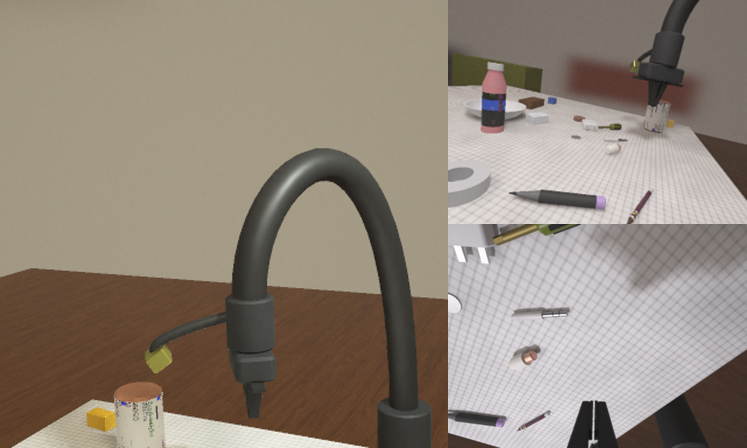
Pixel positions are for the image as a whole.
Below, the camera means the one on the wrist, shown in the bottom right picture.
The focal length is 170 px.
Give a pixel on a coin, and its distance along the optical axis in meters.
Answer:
[453, 304], 0.205 meters

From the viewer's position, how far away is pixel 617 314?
0.694ft

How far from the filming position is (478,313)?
214 mm

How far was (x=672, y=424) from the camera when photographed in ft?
1.25

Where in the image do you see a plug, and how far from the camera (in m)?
[537, 315], 0.203 m

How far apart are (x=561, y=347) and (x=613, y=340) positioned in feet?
0.23

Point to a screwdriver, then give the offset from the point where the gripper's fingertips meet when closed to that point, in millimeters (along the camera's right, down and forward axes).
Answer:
(530, 229), offset (-56, -147, 20)

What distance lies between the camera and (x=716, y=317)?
0.696 ft

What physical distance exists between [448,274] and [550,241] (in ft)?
0.39

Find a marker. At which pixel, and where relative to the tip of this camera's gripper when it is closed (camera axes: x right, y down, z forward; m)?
(477,419), offset (-0.217, 0.099, 0.186)

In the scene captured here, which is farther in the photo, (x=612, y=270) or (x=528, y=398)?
(x=528, y=398)

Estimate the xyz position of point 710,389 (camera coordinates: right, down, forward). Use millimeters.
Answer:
(1012, 484, 1564)

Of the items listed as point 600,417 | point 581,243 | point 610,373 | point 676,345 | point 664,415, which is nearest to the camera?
point 600,417

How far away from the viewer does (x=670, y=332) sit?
0.23m

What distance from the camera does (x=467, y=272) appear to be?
0.19 m

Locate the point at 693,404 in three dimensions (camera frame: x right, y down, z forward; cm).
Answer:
(92.1, 66.0, 167.9)

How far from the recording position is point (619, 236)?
0.17m

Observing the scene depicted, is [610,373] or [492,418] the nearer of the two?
[610,373]

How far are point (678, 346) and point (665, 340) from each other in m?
0.02

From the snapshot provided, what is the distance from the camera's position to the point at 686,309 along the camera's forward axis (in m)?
0.21

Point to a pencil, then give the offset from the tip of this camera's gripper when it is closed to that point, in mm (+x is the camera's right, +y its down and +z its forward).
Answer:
(534, 420), offset (-116, 107, 196)

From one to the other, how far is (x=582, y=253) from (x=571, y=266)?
0.02 m
